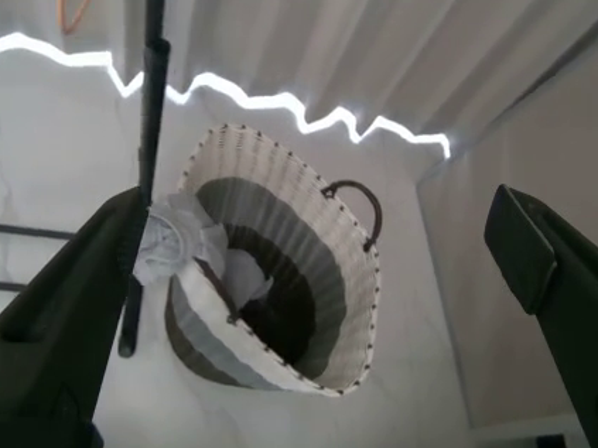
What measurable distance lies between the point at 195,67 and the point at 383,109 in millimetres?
627

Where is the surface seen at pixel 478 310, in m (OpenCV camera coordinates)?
(0.498, 0.239, 1.288)

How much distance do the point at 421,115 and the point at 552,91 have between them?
45.4 cm

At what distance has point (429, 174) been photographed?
1.566 m

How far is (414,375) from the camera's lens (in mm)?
1271

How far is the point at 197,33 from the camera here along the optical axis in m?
1.247

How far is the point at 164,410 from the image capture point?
1033 mm

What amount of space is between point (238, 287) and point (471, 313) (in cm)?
66.7

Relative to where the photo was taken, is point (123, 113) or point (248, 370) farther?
point (123, 113)

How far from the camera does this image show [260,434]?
1.076m

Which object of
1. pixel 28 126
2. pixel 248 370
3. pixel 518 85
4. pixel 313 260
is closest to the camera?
pixel 248 370

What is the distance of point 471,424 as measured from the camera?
1.252m

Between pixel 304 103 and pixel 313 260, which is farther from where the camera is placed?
pixel 304 103

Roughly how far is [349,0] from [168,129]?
2.077 feet

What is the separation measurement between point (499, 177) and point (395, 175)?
36.9cm

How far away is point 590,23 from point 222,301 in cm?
124.1

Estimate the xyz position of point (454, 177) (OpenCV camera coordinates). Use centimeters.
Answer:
(49.1, -14.9, 145.9)

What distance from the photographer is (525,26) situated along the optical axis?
1.249m

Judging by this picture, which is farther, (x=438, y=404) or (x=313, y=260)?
(x=438, y=404)

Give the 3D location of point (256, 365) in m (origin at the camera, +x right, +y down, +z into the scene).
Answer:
(-0.073, 0.242, 0.788)

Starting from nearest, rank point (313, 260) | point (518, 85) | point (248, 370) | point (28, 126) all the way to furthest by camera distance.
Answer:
point (248, 370), point (313, 260), point (28, 126), point (518, 85)

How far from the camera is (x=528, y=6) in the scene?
1.185 meters

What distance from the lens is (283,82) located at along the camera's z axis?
4.810 ft
